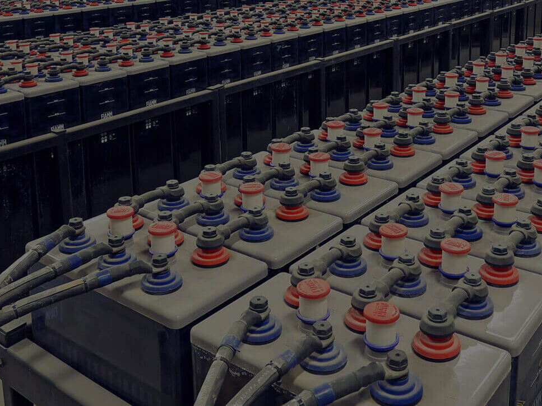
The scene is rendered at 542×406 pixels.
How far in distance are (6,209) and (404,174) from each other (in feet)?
6.06

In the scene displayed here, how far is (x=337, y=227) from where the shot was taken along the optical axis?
1723mm

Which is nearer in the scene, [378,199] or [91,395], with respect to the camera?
[91,395]

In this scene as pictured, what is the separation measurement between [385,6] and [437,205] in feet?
14.6

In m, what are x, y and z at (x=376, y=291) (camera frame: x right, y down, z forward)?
(0.18, 0.15, 1.31)

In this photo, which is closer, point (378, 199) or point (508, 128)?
point (378, 199)

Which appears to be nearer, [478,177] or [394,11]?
[478,177]

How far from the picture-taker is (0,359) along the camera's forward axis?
1652 millimetres

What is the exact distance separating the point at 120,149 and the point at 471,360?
8.70 ft

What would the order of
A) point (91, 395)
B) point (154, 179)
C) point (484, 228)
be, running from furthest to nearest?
point (154, 179) > point (484, 228) > point (91, 395)

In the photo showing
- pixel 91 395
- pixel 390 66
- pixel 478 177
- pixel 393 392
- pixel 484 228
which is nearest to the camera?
pixel 393 392

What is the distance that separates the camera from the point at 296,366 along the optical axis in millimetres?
1195

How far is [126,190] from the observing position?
12.2ft

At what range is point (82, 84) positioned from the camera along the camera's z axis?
3359mm

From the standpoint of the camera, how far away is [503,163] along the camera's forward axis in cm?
214

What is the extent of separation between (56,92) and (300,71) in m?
1.85

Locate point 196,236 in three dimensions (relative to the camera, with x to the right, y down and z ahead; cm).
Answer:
(-16, 7, 163)

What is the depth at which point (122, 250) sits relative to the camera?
4.83ft

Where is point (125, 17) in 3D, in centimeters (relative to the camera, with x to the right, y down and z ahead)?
(-126, -160, 641)

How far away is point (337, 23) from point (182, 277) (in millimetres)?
3996

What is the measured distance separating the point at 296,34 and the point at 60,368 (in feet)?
11.4

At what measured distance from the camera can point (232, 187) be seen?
6.32ft

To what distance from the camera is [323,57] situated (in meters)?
4.97
